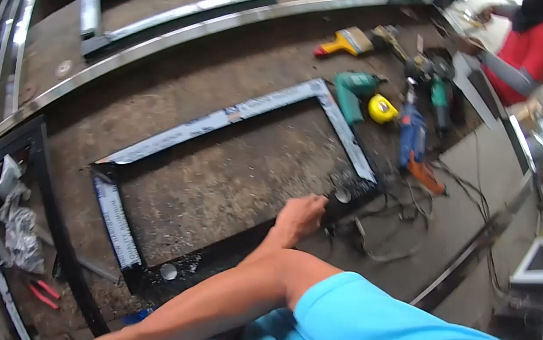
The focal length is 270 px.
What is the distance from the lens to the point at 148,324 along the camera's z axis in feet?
0.688

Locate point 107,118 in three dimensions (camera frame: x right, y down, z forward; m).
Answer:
(-0.451, -0.140, 0.627)

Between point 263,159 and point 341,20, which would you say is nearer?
point 263,159

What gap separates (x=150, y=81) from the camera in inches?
26.27

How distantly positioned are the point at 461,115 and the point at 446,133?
15.0cm

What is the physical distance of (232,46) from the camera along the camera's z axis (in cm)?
72.2

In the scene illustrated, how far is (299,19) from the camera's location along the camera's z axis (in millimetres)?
758

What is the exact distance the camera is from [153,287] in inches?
21.12

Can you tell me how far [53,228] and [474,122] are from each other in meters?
1.438

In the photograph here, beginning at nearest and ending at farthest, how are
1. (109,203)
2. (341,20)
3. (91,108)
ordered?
1. (109,203)
2. (91,108)
3. (341,20)

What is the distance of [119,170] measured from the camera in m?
0.586

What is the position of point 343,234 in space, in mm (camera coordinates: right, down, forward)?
(407, 362, 1442)

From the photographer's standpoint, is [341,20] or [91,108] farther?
[341,20]

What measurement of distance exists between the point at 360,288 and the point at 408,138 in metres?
0.591

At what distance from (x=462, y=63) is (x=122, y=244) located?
1415 millimetres

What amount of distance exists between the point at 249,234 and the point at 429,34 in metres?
1.088

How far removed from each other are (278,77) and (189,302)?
25.15 inches

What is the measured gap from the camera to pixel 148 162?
0.612 metres

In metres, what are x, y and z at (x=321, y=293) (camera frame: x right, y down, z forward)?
(0.050, 0.123, 0.243)

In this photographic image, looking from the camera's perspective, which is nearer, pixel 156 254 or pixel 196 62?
pixel 156 254

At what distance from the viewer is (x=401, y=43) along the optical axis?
87.6cm

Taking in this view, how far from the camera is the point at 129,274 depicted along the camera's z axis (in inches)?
20.62

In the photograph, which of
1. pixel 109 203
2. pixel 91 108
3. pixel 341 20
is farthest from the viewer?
pixel 341 20
